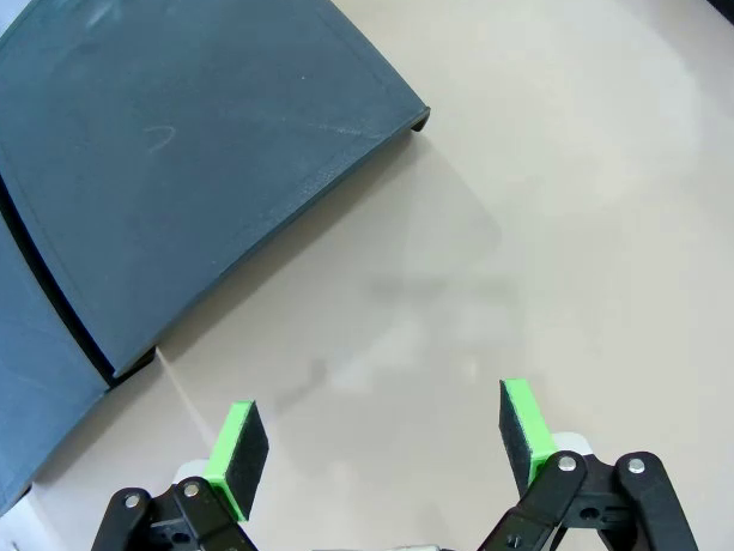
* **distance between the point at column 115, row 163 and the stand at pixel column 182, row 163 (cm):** 4.1
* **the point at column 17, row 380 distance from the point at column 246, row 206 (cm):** 19.6
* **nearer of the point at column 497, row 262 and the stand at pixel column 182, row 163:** stand at pixel column 182, row 163
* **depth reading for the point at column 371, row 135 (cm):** 19.4
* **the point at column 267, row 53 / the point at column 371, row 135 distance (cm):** 6.8
